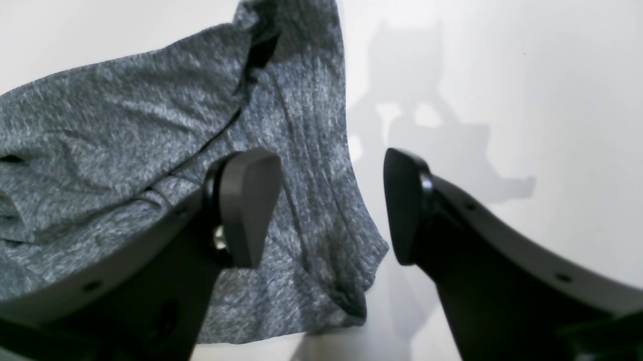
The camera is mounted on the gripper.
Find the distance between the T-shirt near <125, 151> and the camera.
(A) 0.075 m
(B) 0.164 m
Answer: (B)
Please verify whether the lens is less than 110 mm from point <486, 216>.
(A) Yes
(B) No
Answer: (A)
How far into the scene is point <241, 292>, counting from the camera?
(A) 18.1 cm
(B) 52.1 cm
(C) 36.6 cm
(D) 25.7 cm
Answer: (A)
